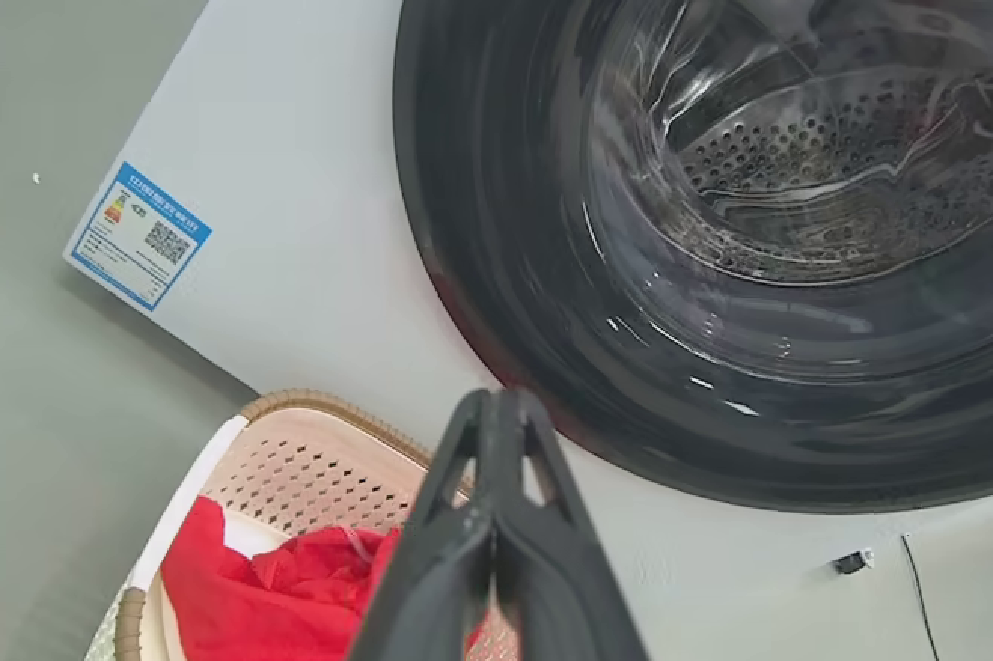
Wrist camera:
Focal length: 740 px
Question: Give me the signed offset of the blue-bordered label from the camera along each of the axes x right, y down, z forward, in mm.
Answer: (-231, -104, 490)

